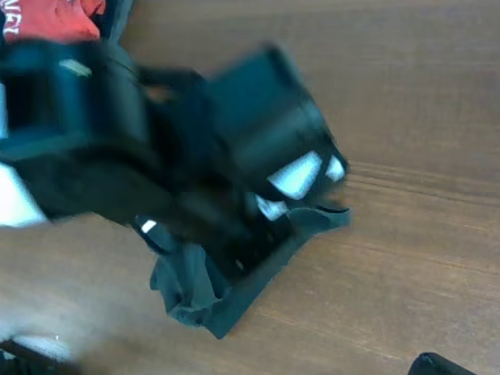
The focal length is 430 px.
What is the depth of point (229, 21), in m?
0.691
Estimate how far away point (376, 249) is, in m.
0.473
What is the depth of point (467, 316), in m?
0.416
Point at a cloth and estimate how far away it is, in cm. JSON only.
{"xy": [49, 8], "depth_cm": 73.1}
